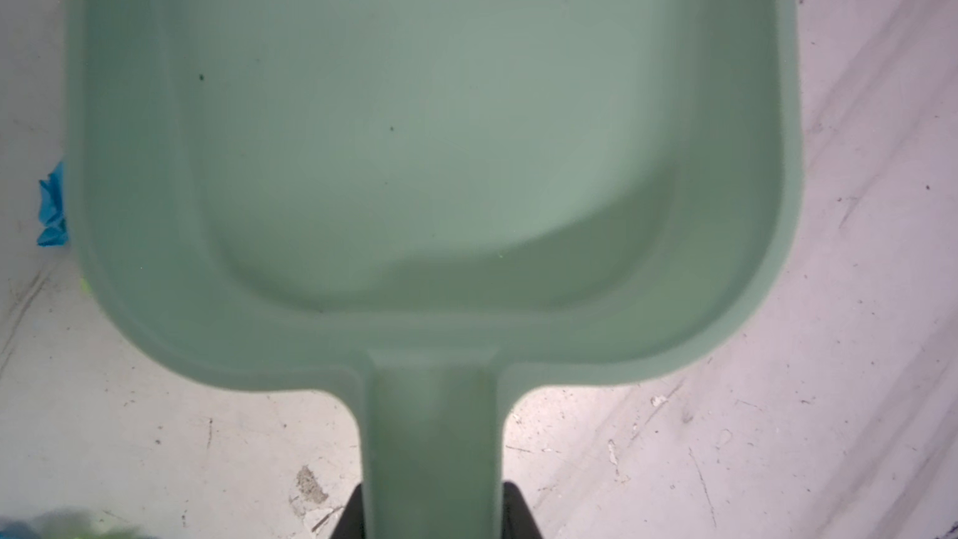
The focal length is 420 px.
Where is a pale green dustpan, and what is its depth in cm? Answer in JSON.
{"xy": [434, 163], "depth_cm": 10.6}
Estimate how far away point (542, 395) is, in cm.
20.4
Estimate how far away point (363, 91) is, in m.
0.104
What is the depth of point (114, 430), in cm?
18.9
